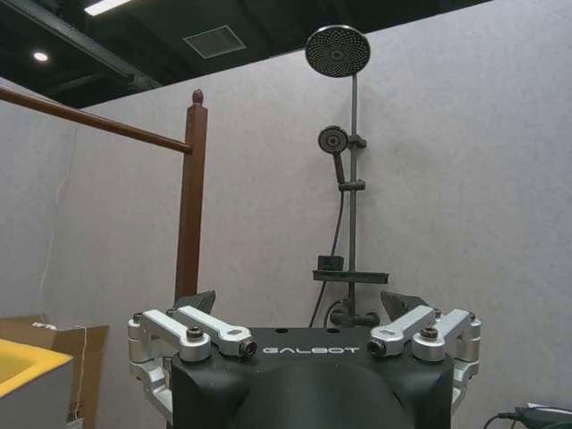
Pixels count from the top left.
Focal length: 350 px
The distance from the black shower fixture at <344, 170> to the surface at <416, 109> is 38 centimeters.
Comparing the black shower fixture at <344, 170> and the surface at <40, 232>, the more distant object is the surface at <40, 232>.
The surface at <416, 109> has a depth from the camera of 142 centimeters.
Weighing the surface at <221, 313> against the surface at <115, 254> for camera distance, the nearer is the surface at <221, 313>.
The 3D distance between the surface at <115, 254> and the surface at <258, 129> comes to 115 centimeters.
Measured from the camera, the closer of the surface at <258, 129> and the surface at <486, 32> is the surface at <486, 32>.
